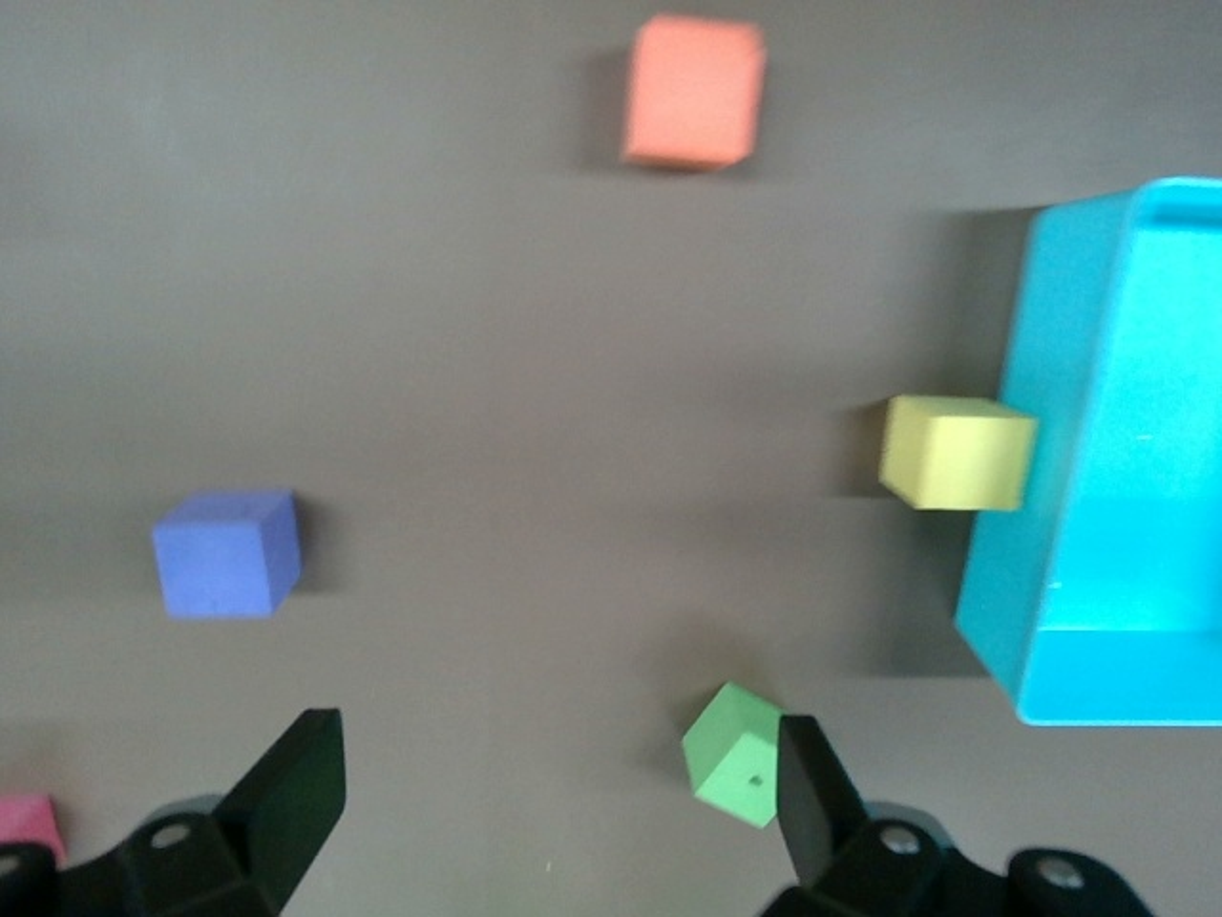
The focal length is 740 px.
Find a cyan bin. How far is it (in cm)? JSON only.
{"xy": [1117, 478], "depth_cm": 52.4}
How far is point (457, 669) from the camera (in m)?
0.54
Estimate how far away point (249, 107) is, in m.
0.42
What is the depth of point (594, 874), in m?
0.60
